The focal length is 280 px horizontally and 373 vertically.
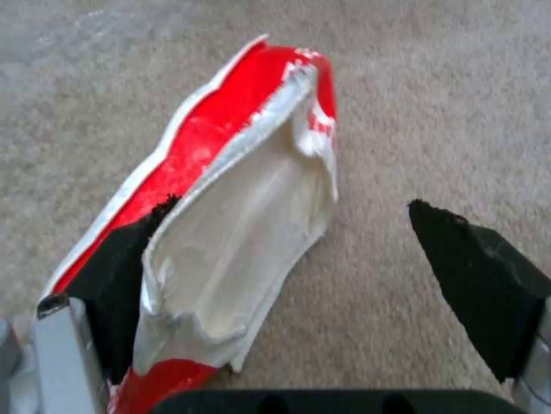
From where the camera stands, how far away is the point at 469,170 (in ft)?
0.56

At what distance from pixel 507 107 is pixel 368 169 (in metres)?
0.12

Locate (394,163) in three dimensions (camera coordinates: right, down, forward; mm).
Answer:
(73, -21, 171)

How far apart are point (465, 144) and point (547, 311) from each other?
5.31 inches

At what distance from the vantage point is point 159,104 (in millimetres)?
185

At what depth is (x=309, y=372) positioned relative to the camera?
0.395 feet

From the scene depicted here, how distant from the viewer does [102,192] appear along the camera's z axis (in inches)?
6.09

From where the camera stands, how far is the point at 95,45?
0.686ft

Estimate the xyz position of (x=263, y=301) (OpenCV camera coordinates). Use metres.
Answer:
(-0.006, 0.032, 0.126)

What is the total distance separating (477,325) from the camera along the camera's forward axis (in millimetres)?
86

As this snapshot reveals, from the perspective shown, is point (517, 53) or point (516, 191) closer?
point (516, 191)

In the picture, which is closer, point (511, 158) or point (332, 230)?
point (332, 230)

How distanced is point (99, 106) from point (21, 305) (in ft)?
0.33

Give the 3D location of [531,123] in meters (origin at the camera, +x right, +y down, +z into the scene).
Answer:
(0.175, -0.043, 0.190)

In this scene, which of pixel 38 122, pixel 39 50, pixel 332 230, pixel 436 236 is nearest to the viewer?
pixel 436 236

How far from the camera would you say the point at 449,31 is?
0.768 ft

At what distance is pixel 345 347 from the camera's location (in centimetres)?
12.5

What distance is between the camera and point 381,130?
0.598ft

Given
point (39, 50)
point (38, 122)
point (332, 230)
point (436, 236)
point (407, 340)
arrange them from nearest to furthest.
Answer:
point (436, 236), point (407, 340), point (332, 230), point (38, 122), point (39, 50)

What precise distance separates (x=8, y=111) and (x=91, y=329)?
179 mm

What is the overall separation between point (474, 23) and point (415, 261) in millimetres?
200

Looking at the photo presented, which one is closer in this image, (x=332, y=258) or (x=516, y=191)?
(x=332, y=258)

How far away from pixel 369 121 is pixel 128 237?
155 mm
